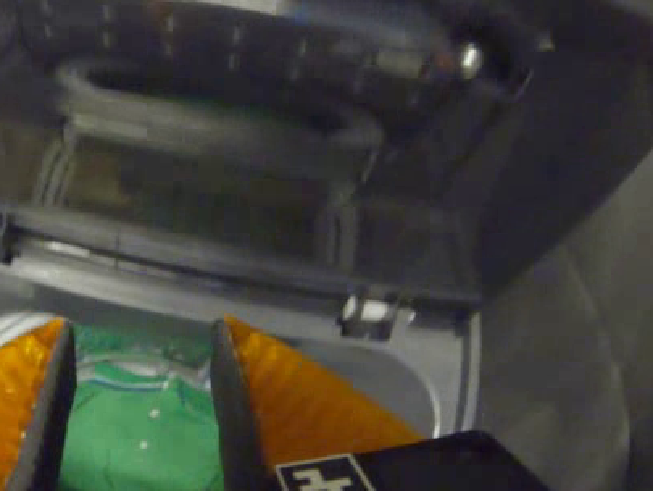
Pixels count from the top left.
[INFO] pixel (x=202, y=317) camera range: 10 inches
[INFO] d(pixel (x=281, y=478), pixel (x=416, y=288)): 9 inches
[INFO] straight-line distance pixel (x=223, y=254) to pixel (x=544, y=406): 24 inches
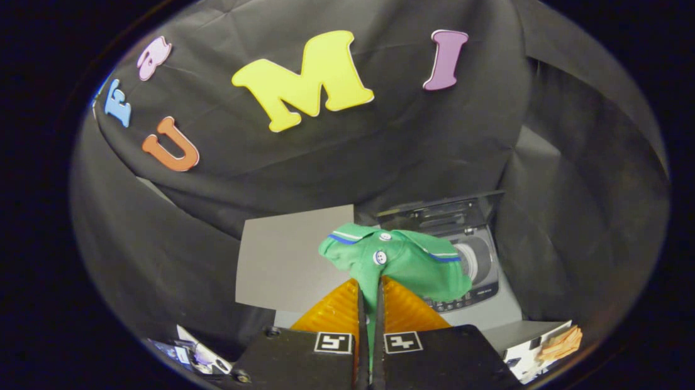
[INFO] the washing machine at (x=477, y=283) camera range: 19 inches
[INFO] d(the washing machine at (x=477, y=283), the grey panel at (x=291, y=257)): 22 inches
[INFO] straight-line distance the green shirt at (x=405, y=262) to pixel (x=386, y=125): 26 inches
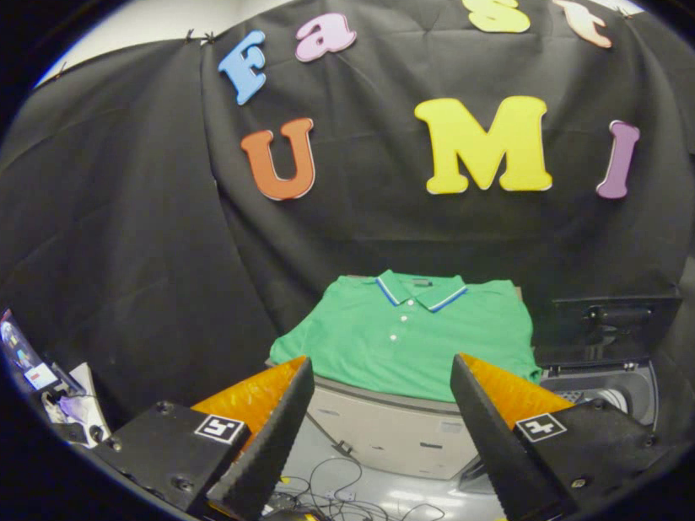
[INFO] the green polo shirt at (x=408, y=335) camera range: 15 inches
[INFO] d(pixel (x=206, y=335), pixel (x=180, y=282)): 11 inches
[INFO] straight-line distance pixel (x=509, y=285) to the green polo shirt at (x=408, y=335): 9 inches
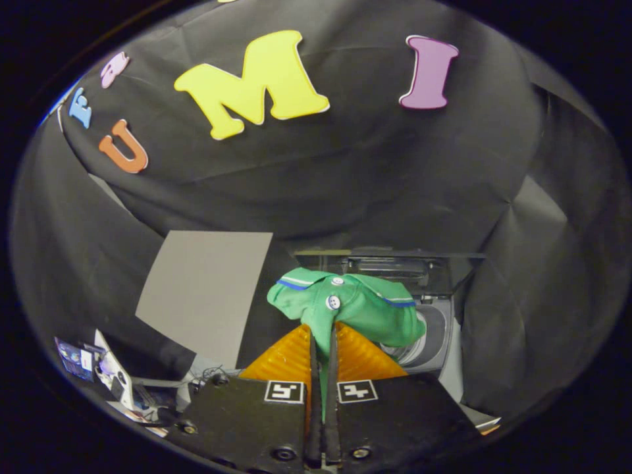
[INFO] the grey board at (x=205, y=296) camera range: 14 inches
[INFO] d(the grey board at (x=205, y=296), the washing machine at (x=438, y=336)): 22 inches
[INFO] straight-line distance pixel (x=483, y=224) to pixel (x=203, y=215): 51 inches
